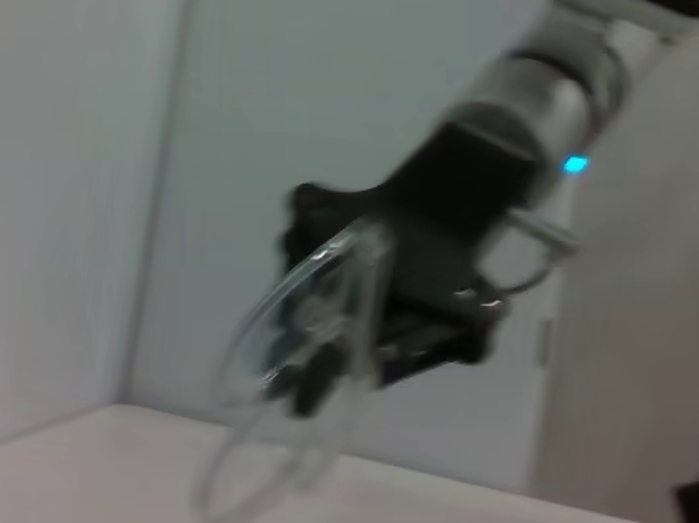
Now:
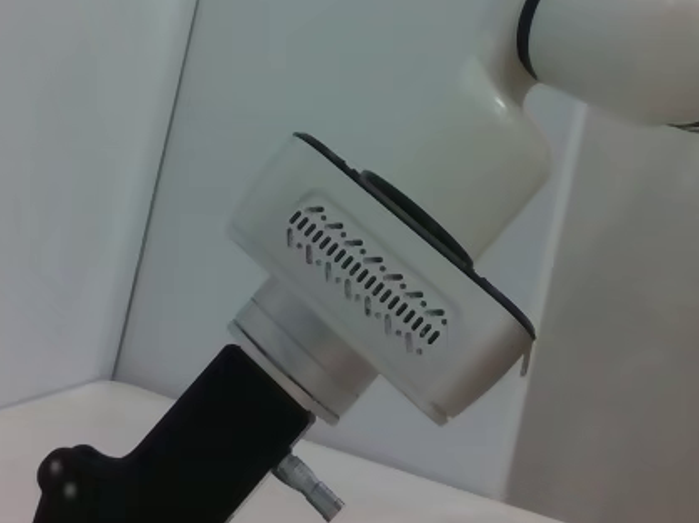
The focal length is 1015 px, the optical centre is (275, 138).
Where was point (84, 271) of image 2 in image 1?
[86, 292]
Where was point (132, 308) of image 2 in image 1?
[139, 326]
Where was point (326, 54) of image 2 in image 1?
[318, 54]
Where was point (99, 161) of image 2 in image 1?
[93, 178]
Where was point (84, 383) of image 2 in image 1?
[93, 408]
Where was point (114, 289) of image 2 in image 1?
[119, 309]
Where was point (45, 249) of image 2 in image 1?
[44, 272]
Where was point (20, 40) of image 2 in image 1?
[2, 60]
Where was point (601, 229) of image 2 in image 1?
[612, 215]
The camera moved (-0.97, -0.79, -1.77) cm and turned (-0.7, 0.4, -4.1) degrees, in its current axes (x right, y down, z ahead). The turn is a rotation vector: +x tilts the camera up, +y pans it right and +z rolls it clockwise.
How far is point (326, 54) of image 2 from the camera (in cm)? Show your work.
Match in image 1: (318, 54)
Lens distortion: small
With the camera's turn undone = (318, 54) rotated by (0.7, -0.4, 4.1) degrees = (317, 45)
Parallax in x = 317 − 326 = -9 px, too small to triangulate
Depth by eye ≈ 99.4 cm
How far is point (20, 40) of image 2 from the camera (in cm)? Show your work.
Match in image 1: (2, 60)
Lens distortion: small
With the camera's turn undone = (2, 60) rotated by (0.7, -0.4, 4.1) degrees = (1, 28)
Parallax in x = 1 − 20 = -19 px
Pixels from centre = 1 − 275 = -274 px
Depth = (focal length × move right − pixels from centre × move ahead) ÷ parallax = (1015 × (-0.97) − (-274) × (-1.77)) ÷ (-19) = (-984.55 − 484.98) ÷ (-19) = -1469.53 ÷ (-19) = 77.3 cm
